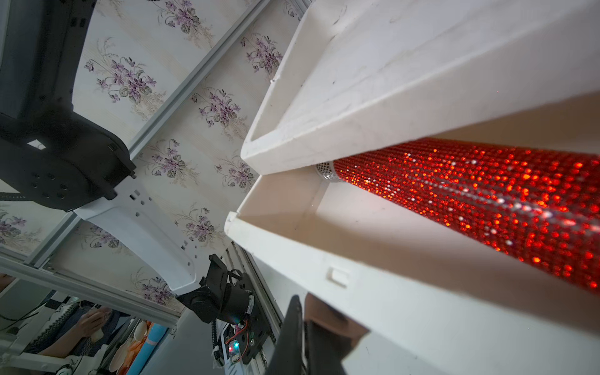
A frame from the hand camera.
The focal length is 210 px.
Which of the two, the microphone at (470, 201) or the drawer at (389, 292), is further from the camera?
The farther one is the microphone.

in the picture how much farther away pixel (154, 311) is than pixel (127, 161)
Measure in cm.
Something like 33.7 centimeters.

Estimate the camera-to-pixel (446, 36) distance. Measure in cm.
That's 5.8 centimeters.

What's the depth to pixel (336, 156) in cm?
Somewhere near 10.2 centimeters.

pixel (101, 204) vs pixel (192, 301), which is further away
Pixel (192, 301) is deeper.

